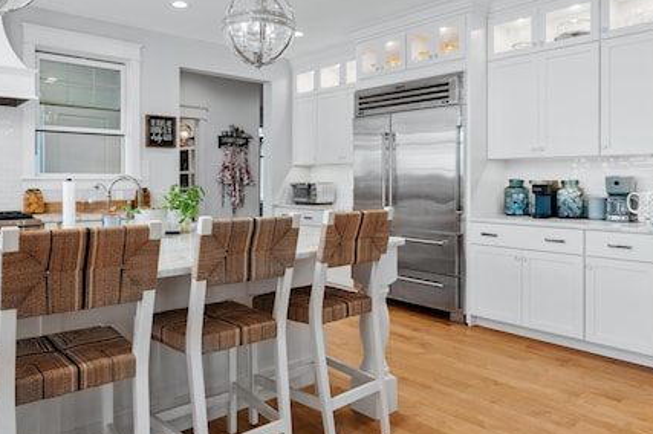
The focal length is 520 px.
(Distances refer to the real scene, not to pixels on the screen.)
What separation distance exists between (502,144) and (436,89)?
0.71 meters

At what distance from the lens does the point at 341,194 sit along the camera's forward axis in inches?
243

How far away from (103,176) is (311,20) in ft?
8.10

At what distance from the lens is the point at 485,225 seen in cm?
431

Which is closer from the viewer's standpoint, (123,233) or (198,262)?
(123,233)

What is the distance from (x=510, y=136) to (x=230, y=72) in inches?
119

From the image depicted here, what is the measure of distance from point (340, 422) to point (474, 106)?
282cm

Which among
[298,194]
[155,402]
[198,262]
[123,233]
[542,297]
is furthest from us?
[298,194]

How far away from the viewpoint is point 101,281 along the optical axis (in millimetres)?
1490

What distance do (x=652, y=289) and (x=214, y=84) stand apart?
5.51m

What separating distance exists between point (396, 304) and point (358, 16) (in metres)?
2.74

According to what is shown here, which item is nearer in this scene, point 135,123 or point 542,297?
point 542,297

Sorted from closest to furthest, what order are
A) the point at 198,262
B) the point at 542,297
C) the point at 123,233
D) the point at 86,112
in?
1. the point at 123,233
2. the point at 198,262
3. the point at 542,297
4. the point at 86,112

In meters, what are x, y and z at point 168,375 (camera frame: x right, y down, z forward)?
(-0.73, 0.72, 2.37)

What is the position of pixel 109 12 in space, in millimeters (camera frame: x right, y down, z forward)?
(-1941, -1825, 4425)

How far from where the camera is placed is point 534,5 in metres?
4.14

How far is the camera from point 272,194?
622cm

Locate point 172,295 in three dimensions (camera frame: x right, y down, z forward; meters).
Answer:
(-0.67, 0.34, 2.23)

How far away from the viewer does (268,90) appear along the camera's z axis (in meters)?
6.14

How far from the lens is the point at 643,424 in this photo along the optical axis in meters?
2.75

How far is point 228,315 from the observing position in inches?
82.3

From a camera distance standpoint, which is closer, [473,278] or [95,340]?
[95,340]

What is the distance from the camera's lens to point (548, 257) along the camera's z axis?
3.94 meters
